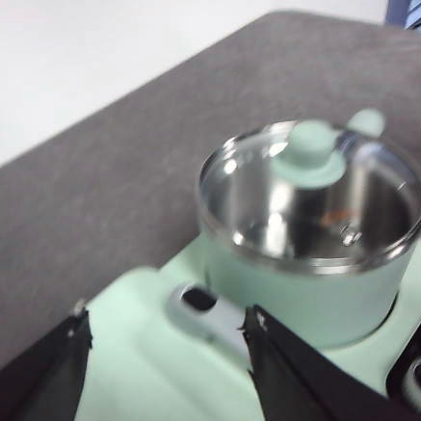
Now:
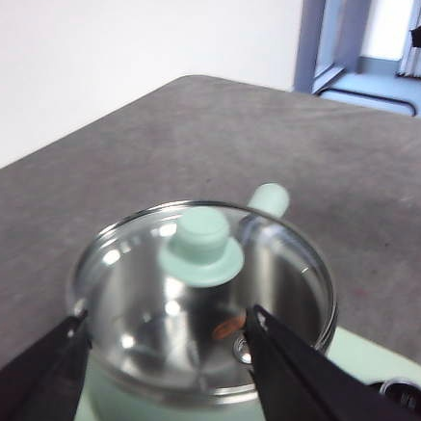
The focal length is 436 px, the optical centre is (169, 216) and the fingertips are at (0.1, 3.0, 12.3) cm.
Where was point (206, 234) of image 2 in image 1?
[316, 142]
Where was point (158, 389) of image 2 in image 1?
[273, 259]
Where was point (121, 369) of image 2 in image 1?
[241, 245]
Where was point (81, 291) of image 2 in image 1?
[207, 189]
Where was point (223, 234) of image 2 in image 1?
[329, 145]
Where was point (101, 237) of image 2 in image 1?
[223, 148]
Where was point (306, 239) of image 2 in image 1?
[403, 154]
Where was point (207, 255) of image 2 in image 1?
[314, 162]
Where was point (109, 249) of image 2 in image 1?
[229, 158]
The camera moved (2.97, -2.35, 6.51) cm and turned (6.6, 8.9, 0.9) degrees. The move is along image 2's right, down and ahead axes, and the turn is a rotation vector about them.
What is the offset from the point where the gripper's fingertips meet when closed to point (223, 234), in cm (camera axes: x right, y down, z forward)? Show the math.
Match in image 1: (329, 145)
Lens distortion: small
Corrected for the turn = (329, 145) rotated by (-6.6, -8.9, -0.9) degrees = (254, 196)
Parallax in y = 196 - 234 = -38 px
Pixels from centre = 196 - 216 = -20 px
Depth = (focal length * move down - pixels from centre * move ahead) / parallax = (436 * (-2.35) - (-20) * 6.51) / (-38) = (-1024.6 - (-130.2)) / (-38) = -894.4 / (-38) = 23.5 cm
Right of the camera = (x - centre x) * depth / focal length = (223 - 169) * 23.5 / 436 = 2.9 cm
Down from the camera = (y - centre y) * depth / focal length = (234 - 216) * 23.5 / 436 = 1.0 cm
From the fingertips = (right, down, depth) - fingertips = (2.9, 1.0, 23.5) - (0.1, 3.0, 12.3) = (2.8, -2.0, 11.2) cm
Would closing now pinch that exact spot? no
